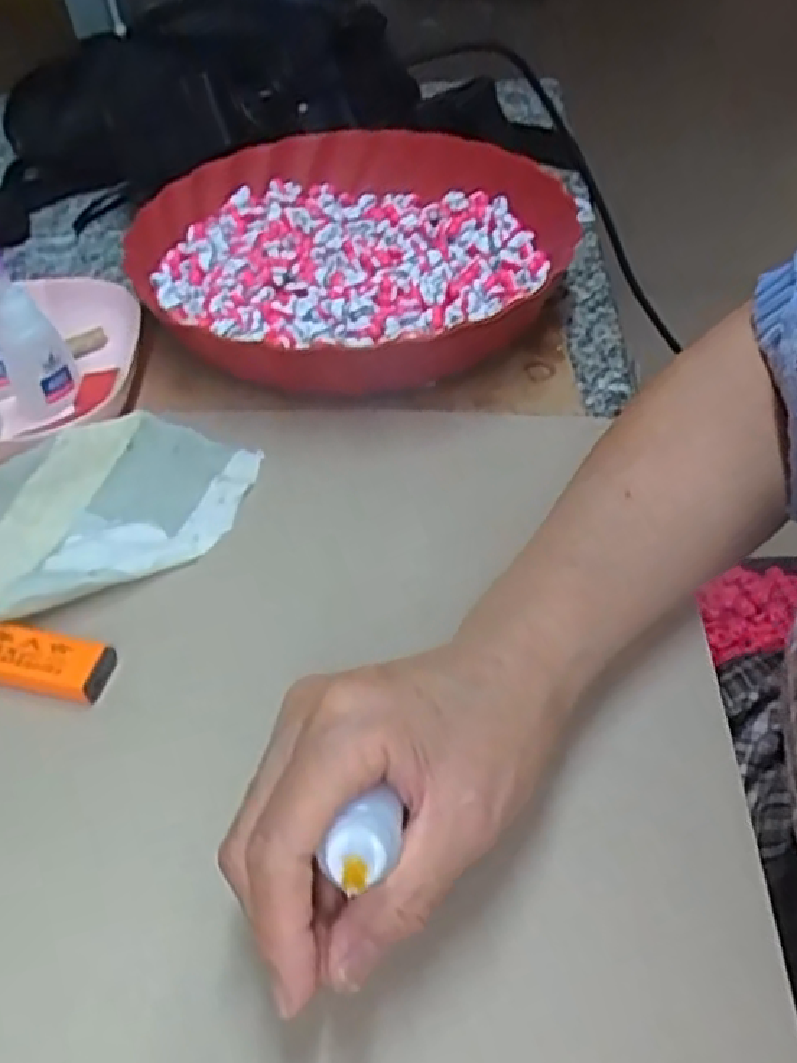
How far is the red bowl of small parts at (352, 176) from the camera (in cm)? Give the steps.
Edge pixels: (124, 255), (575, 255)
Physical size ≈ 25.7 cm
Apparent size = 575 − 124 = 451 px
Focal length ≈ 890 px
Depth = focal length × physical size / apparent size = 890 × 25.7 / 451 = 50.7 cm
